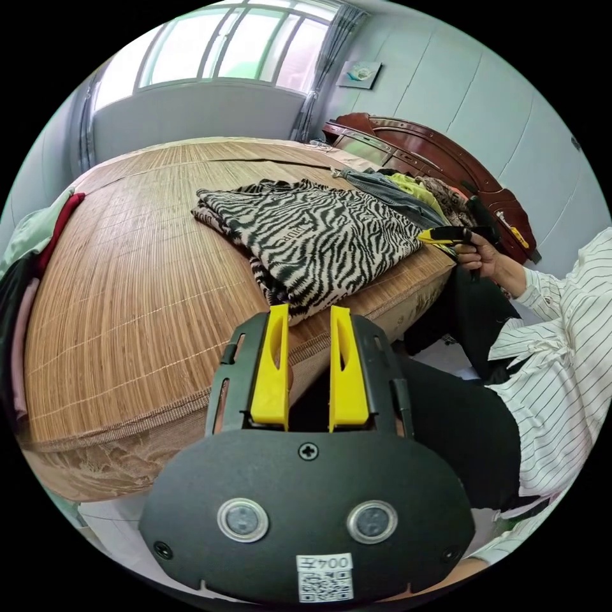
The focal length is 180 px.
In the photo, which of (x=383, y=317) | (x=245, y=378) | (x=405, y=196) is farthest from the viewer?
(x=405, y=196)

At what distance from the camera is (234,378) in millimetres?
73

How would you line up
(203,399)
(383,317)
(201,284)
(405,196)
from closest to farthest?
1. (203,399)
2. (201,284)
3. (383,317)
4. (405,196)

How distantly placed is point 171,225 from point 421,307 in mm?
615

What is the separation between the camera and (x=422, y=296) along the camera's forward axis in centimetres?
40.7

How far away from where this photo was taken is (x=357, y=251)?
12.84 inches

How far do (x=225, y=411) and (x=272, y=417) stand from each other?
1.9cm

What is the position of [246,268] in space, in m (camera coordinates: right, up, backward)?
(-0.093, 0.063, -0.251)

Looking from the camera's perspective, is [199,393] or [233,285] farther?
[233,285]

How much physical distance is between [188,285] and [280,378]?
0.208 metres

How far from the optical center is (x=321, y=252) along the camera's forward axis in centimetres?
29.9

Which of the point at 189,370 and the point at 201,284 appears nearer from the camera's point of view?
the point at 189,370

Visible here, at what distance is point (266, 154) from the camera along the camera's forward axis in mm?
751

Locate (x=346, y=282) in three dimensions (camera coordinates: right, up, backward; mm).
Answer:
(56, 45, -268)

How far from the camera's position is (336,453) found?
4.5 centimetres

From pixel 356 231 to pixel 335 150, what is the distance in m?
1.703

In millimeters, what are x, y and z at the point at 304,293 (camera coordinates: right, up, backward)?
(-6, 22, -213)

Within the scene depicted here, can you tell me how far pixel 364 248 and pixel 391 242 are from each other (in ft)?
0.439

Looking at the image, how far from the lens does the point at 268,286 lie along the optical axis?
22.2 centimetres

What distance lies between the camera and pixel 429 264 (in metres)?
0.464

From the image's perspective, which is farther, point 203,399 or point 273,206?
point 273,206

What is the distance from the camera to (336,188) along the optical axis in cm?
64.4

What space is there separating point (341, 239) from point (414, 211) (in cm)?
55.9
